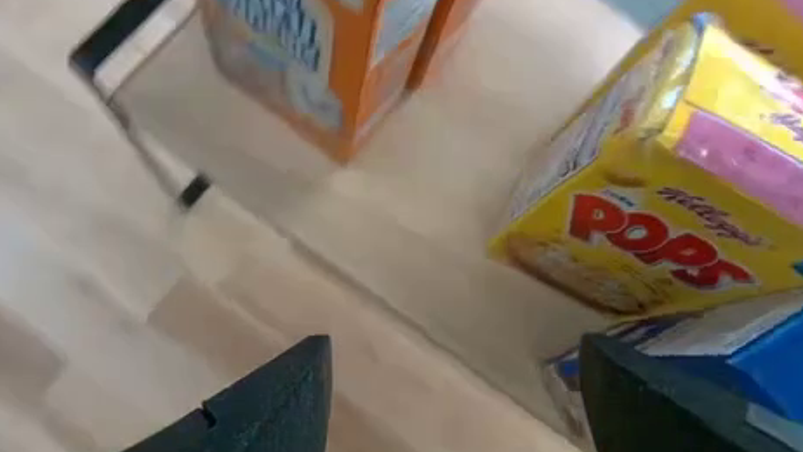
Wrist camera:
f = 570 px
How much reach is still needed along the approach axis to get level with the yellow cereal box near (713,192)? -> Roughly 4.7 cm
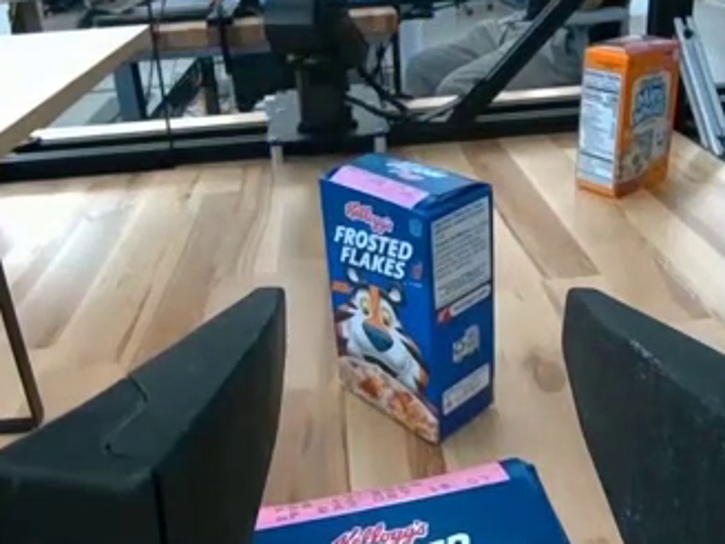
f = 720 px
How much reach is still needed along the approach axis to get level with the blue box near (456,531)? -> Roughly 1.0 cm
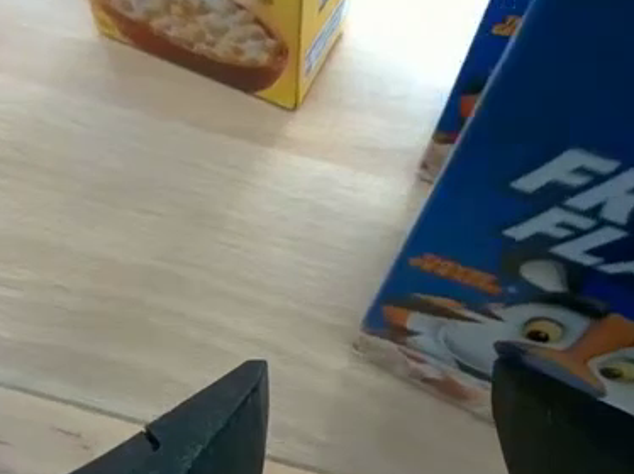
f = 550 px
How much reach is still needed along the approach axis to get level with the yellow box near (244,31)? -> Roughly 7.2 cm
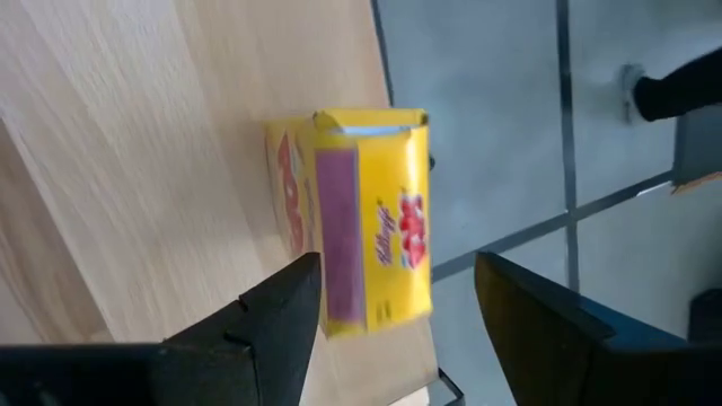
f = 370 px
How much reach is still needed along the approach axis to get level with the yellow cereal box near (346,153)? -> Roughly 0.7 cm
